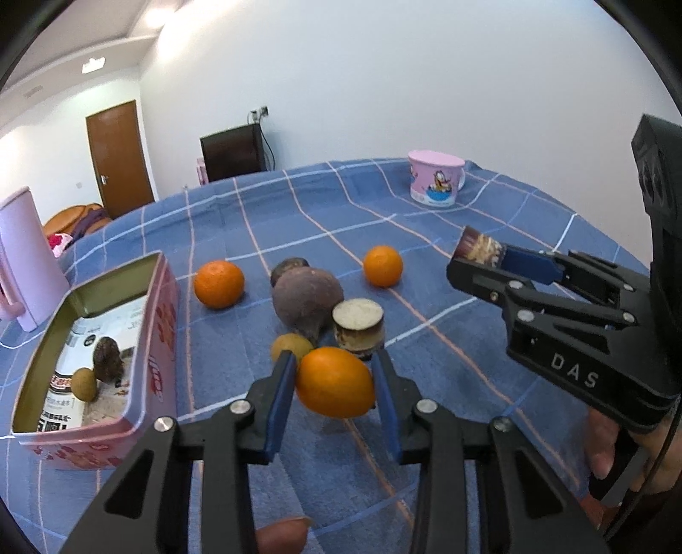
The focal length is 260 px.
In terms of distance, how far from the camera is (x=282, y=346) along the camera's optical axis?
15.3 centimetres

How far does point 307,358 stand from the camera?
117mm

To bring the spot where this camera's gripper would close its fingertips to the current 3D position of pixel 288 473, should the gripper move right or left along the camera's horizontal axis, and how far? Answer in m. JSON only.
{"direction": "left", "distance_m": 0.022}

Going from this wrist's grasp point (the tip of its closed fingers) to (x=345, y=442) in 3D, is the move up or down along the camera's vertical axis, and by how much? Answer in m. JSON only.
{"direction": "down", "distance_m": 0.044}

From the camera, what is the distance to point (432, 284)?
22.5 centimetres

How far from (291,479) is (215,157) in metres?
2.101

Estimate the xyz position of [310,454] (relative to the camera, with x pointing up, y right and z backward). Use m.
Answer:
(-0.084, -0.012, -0.115)

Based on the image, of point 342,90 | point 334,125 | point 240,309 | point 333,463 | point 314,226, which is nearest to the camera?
point 333,463

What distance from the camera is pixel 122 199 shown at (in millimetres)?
2818

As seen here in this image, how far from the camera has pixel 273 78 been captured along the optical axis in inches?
46.38

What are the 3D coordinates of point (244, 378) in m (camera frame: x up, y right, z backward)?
(-0.056, -0.058, -0.156)

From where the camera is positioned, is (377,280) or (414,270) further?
(414,270)

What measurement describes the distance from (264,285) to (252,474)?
6.72 inches

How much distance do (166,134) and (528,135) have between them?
348.8cm

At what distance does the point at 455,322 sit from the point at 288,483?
158mm

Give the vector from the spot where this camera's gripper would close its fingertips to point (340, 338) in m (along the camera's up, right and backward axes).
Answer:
(0.006, 0.005, -0.030)

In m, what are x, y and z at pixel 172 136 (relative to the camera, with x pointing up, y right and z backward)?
(1.815, -1.884, -2.210)

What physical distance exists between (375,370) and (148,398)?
120 mm

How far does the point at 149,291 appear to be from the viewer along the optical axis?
0.532 ft

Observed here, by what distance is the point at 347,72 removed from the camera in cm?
94.0

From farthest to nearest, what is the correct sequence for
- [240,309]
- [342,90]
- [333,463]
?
[342,90] → [240,309] → [333,463]

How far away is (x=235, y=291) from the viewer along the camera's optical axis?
213 mm

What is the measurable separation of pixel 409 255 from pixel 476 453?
0.735 feet

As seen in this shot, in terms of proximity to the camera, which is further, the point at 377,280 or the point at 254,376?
the point at 377,280

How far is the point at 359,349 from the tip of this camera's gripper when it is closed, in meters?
0.033

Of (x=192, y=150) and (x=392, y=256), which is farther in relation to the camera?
(x=192, y=150)

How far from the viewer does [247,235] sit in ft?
1.118
